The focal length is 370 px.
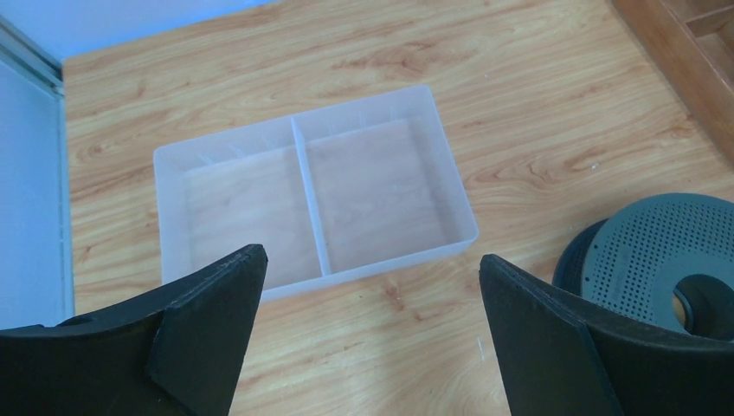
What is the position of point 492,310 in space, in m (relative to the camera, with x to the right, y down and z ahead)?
(0.042, 0.035, 0.133)

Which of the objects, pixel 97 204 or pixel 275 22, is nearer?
pixel 97 204

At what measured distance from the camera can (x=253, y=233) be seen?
1.323ft

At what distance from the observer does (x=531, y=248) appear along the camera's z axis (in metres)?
0.386

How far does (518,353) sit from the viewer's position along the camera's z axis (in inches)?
4.32

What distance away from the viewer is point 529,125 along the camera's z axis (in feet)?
1.413

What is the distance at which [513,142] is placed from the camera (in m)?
0.425

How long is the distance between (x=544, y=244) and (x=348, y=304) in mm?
211

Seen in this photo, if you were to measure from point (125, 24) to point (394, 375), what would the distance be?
0.538 metres

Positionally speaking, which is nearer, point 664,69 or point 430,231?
point 430,231

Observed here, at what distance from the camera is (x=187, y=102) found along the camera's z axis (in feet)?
1.510

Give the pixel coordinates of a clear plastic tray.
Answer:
(381, 190)

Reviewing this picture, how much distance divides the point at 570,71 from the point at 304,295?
0.408m

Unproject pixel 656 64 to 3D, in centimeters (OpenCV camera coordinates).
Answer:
(34.3, -17.8, 44.7)

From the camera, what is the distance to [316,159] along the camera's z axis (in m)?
0.427

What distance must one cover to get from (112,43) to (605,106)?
24.90 inches

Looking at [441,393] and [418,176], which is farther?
[418,176]

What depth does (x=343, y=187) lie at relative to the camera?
1.362 ft
